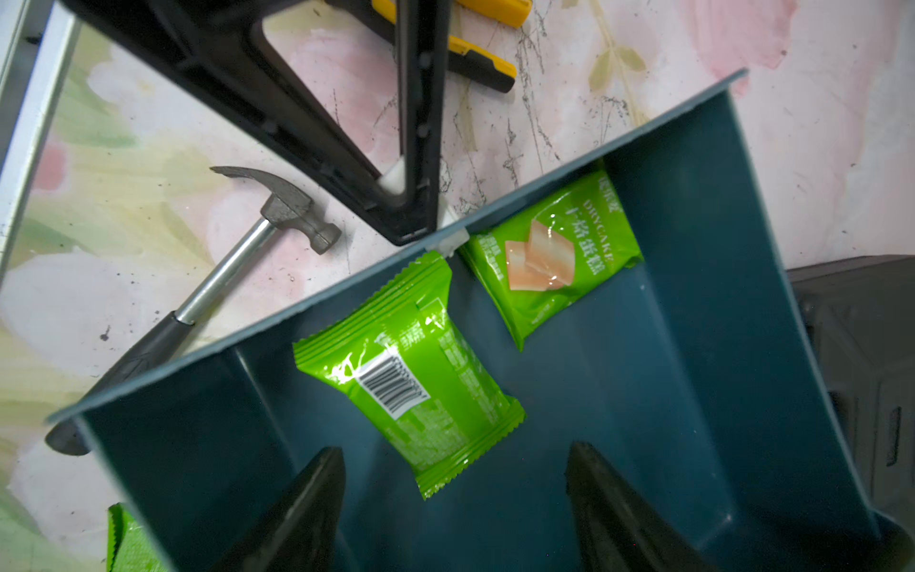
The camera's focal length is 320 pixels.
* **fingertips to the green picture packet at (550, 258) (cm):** 7.9
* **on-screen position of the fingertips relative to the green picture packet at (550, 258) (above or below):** below
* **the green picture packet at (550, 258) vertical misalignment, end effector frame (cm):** up by 3.8
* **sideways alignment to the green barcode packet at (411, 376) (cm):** left by 1.4
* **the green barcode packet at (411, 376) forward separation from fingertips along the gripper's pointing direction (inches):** 0.7
